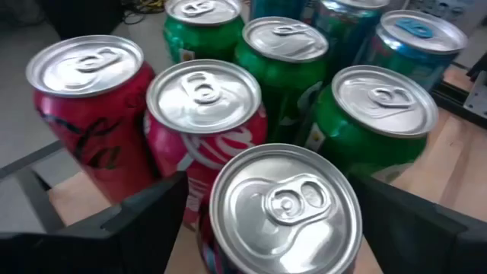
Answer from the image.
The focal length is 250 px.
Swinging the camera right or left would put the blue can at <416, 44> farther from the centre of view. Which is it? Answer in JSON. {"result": "left"}
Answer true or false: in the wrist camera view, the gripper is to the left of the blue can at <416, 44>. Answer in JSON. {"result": "true"}
